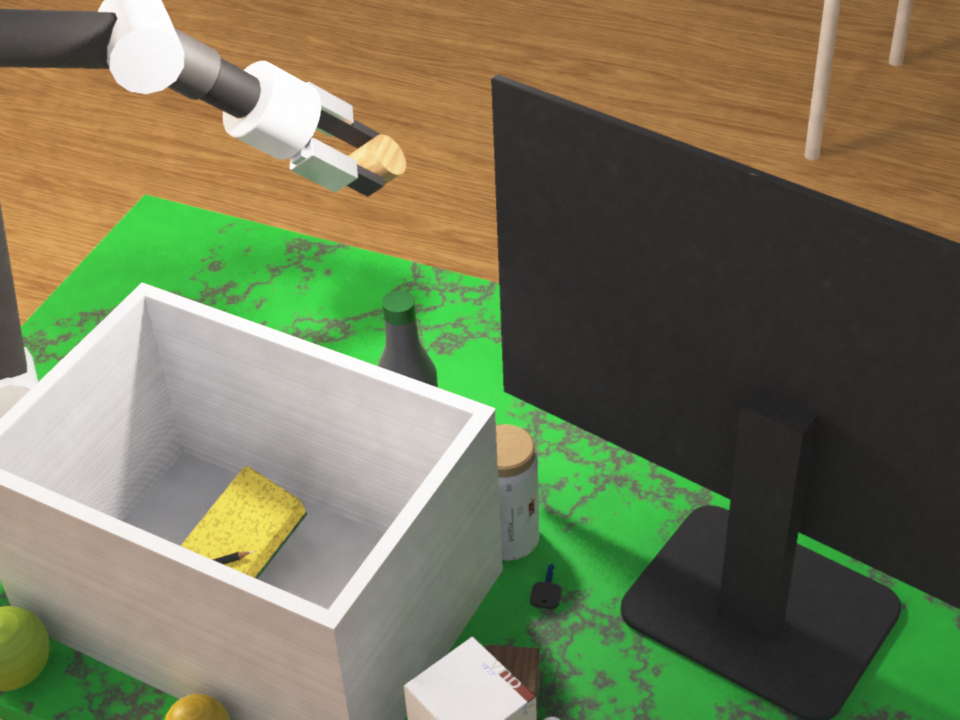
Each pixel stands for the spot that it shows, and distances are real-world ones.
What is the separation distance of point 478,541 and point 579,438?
0.808ft

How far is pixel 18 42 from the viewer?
4.230 ft

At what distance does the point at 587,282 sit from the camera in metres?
1.301

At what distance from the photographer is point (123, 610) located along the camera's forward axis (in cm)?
132.7

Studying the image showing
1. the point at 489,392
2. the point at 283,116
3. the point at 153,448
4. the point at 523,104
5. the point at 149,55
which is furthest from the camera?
the point at 489,392

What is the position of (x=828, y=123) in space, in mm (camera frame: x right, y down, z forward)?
(681, -462, 3019)

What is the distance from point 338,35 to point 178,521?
198.1cm

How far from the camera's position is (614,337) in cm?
132.2

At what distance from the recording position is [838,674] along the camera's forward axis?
136.8cm

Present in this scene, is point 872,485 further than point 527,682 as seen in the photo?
No

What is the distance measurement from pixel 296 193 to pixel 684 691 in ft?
5.730

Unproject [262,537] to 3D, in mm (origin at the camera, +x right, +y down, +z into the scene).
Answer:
(-201, 164, 1431)

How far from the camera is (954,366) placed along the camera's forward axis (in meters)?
1.114

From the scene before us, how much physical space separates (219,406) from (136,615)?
0.863 ft

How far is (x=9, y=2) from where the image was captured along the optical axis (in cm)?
347.7

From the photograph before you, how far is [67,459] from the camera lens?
1.426 metres

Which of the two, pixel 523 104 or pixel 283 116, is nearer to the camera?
pixel 523 104
